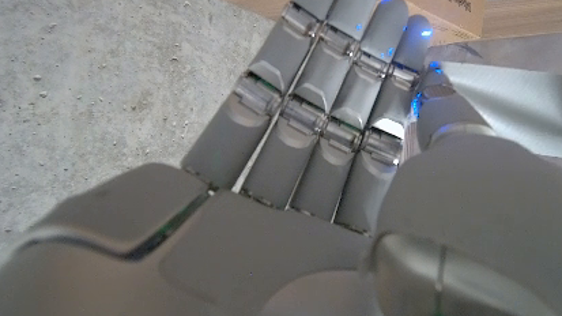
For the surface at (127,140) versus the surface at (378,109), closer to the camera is the surface at (378,109).
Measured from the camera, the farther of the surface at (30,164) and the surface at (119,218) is the surface at (30,164).
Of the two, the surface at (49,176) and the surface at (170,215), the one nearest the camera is the surface at (170,215).
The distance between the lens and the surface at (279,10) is 56.3 centimetres.
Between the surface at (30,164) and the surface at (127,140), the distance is 10.5 centimetres.
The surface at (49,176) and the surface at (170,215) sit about 43.3 centimetres from each other.
